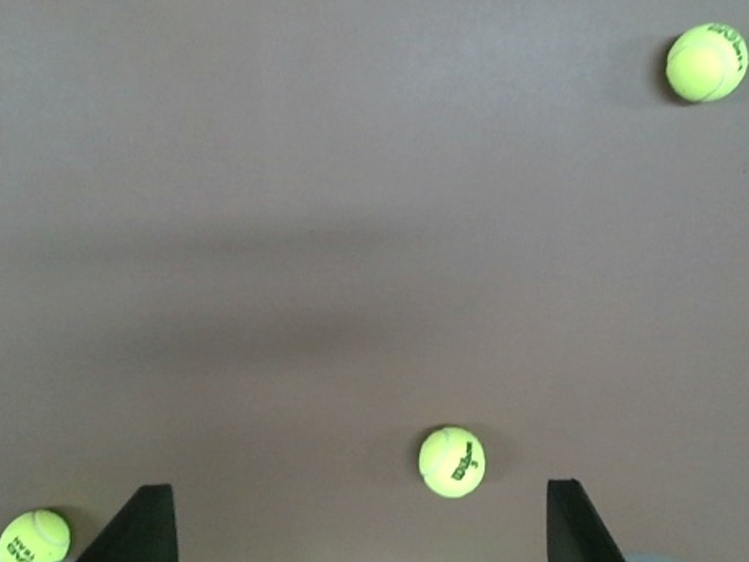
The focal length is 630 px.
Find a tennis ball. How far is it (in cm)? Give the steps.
Pixel: (451, 461)
Endpoints: (452, 425), (452, 499)
Apparent size = 499 - 425 = 74 px
Physical size: about 7.2 cm
Depth = focal length * physical size / apparent size = 630 * 7.2 / 74 = 61.3 cm
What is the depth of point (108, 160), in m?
0.63
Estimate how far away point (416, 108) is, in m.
0.61
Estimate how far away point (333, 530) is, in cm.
70.9
